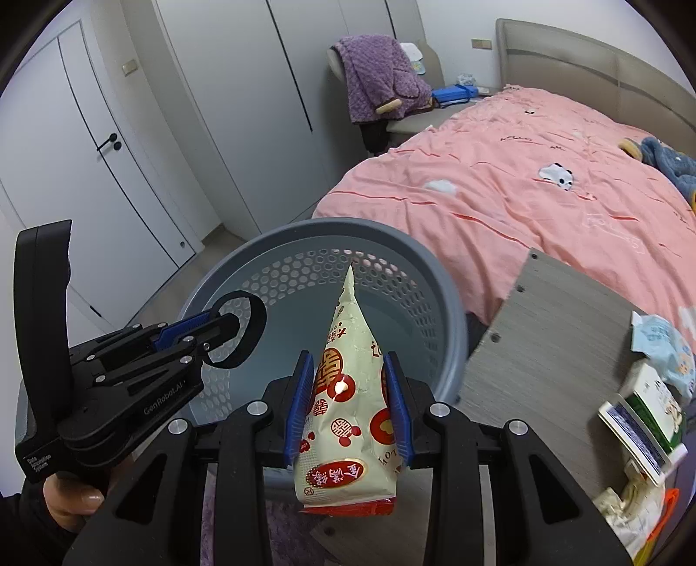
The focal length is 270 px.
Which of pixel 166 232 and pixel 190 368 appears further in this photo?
pixel 166 232

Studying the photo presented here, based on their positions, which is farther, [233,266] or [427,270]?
[233,266]

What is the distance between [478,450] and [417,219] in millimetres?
429

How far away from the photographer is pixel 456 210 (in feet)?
1.351

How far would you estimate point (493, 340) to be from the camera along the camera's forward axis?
181mm

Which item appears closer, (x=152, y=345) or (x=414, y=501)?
(x=414, y=501)

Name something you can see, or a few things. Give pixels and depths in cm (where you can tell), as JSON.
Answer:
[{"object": "small carton", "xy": [648, 405]}, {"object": "small grey wooden table", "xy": [548, 348], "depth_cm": 16.1}]

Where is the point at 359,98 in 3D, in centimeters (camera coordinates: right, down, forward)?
(4.8, -85.3, 95.3)

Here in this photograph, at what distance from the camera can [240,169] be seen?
1.057 m

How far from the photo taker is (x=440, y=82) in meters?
1.318

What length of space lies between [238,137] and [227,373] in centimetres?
109.5

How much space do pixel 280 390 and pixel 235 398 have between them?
230 millimetres

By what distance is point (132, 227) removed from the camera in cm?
116.6

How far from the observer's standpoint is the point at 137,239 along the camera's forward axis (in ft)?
4.002

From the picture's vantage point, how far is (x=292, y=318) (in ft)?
1.173

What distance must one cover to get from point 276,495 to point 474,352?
0.549 feet

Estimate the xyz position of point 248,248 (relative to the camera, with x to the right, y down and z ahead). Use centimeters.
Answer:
(-11.1, -4.8, 27.8)

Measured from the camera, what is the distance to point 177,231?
4.654 feet
